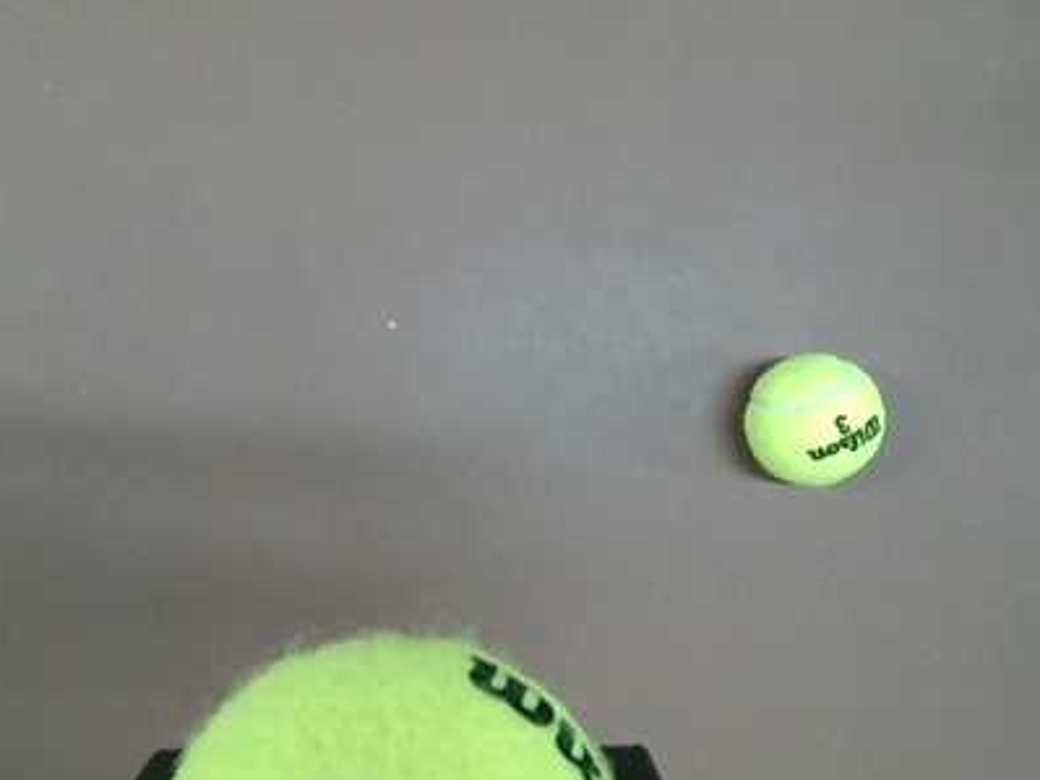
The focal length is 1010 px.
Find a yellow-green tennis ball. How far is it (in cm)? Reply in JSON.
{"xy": [817, 408], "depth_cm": 49.7}
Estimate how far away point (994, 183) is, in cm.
55.0
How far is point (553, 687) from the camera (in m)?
0.55
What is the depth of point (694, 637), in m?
0.55
